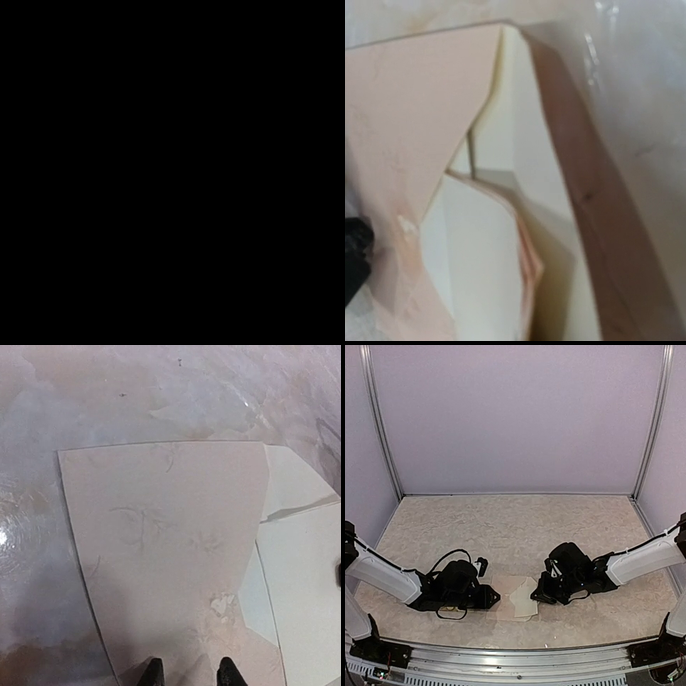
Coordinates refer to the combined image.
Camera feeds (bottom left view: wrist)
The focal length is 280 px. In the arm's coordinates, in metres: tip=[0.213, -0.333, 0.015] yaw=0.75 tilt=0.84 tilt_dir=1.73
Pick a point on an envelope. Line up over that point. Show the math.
Envelope: at (163, 524)
Going straight down, the gripper lands at: (179, 663)
Gap right in the picture ≈ -0.006 m
Gap up in the picture ≈ 0.056 m
Picture right, in the arm's axes = (cos(yaw), sin(yaw)) = (cos(0.75), sin(0.75)) = (0.732, 0.682)
Picture up, in the arm's axes = (-sin(yaw), cos(yaw)) = (-0.682, 0.732)
Move = gap right × picture right + gap up × picture up = -0.006 × (0.732, 0.682) + 0.056 × (-0.682, 0.732) = (-0.043, 0.037) m
New position = tip + move = (0.213, -0.333) + (-0.043, 0.037) = (0.170, -0.296) m
Length of the move = √((-0.043)² + 0.037²) = 0.057 m
Already lined up (within 0.02 m)? 0.057 ≥ 0.02, so no
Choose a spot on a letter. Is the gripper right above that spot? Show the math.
Letter: at (319, 602)
Going straight down, the gripper lands at: (179, 663)
Gap right in the picture ≈ 0.084 m
Gap up in the picture ≈ 0.019 m
Picture right, in the arm's axes = (cos(yaw), sin(yaw)) = (cos(0.75), sin(0.75)) = (0.732, 0.682)
Picture up, in the arm's axes = (-sin(yaw), cos(yaw)) = (-0.682, 0.732)
Move = gap right × picture right + gap up × picture up = 0.084 × (0.732, 0.682) + 0.019 × (-0.682, 0.732) = (0.049, 0.071) m
New position = tip + move = (0.213, -0.333) + (0.049, 0.071) = (0.262, -0.262) m
Length of the move = √(0.049² + 0.071²) = 0.086 m
Lined up (within 0.02 m)? 0.086 ≥ 0.02, so no
